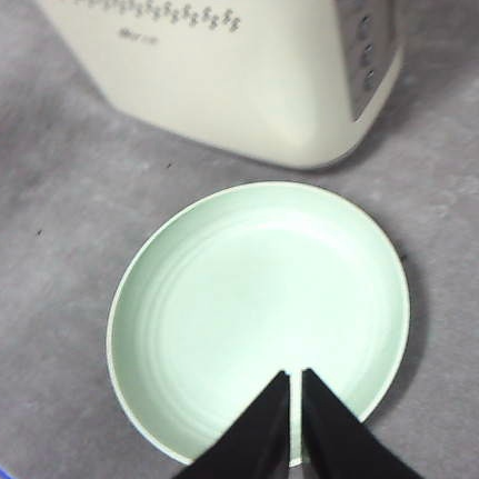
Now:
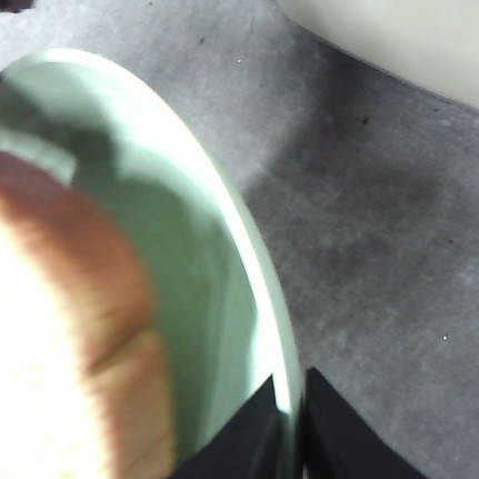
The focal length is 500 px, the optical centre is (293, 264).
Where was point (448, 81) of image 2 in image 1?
[209, 133]
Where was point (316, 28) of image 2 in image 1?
[133, 110]
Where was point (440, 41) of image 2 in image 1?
[199, 108]
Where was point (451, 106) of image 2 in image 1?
[217, 152]
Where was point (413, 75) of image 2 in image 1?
[192, 132]
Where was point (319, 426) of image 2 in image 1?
on the gripper
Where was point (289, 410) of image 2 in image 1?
moved
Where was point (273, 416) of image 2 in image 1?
on the gripper
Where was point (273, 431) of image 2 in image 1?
on the gripper
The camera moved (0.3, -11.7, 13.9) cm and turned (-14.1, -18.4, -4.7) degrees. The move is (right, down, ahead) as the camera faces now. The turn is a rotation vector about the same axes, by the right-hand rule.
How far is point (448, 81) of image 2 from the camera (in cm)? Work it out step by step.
Same point in image 1: (209, 133)
Lens distortion: small
Without the rotation = (209, 133) rotated by (14.1, 18.4, 4.7) degrees = (389, -12)
Shift in y = -12 - 81 = -93 px
Pixels from centre = -12 - 264 = -276 px
Depth = (focal length * move down - pixels from centre * move ahead) / shift = (500 * (-11.7) - (-276) * 13.9) / (-93) = (-5850 - (-3836.4)) / (-93) = -2013.6 / (-93) = 21.7 cm
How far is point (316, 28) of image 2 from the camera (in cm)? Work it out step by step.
Same point in image 1: (133, 110)
Lens distortion: small
Without the rotation = (133, 110) rotated by (14.1, 18.4, 4.7) degrees = (310, -35)
Shift in y = -35 - 28 = -63 px
Pixels from centre = -35 - 264 = -299 px
Depth = (focal length * move down - pixels from centre * move ahead) / shift = (500 * (-11.7) - (-299) * 13.9) / (-63) = (-5850 - (-4156.1)) / (-63) = -1693.9 / (-63) = 26.9 cm
